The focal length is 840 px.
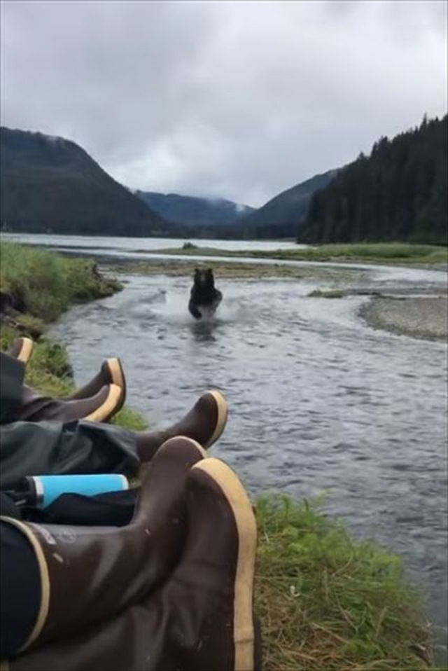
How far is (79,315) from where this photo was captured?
1967 centimetres

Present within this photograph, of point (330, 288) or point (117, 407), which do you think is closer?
point (117, 407)

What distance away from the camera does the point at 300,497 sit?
582cm

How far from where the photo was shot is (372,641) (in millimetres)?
3180

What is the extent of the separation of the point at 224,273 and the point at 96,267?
12133 mm

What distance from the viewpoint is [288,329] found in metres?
18.0

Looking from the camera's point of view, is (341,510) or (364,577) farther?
(341,510)

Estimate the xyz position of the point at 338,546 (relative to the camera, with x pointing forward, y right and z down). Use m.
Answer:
(3.98, 0.54, 1.00)

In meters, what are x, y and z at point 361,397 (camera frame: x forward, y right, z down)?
(10.04, 1.65, 0.74)

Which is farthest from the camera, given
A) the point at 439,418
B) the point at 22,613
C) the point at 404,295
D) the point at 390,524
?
the point at 404,295

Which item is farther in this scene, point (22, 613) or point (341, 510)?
point (341, 510)

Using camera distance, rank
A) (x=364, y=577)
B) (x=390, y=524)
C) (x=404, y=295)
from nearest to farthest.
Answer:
(x=364, y=577)
(x=390, y=524)
(x=404, y=295)

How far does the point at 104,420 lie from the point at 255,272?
38880 mm

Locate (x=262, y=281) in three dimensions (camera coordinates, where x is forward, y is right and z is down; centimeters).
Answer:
(3634, 168, -232)

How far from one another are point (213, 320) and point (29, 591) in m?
18.1

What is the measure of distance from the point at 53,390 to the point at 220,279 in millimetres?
29982

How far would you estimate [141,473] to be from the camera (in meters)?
3.44

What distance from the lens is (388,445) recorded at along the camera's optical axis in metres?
7.55

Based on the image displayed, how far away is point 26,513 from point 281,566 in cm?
158

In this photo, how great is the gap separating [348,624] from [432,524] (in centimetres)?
229

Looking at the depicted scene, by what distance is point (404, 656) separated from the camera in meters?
3.20

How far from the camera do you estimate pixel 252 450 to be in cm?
712

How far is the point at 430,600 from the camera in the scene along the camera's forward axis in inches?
164
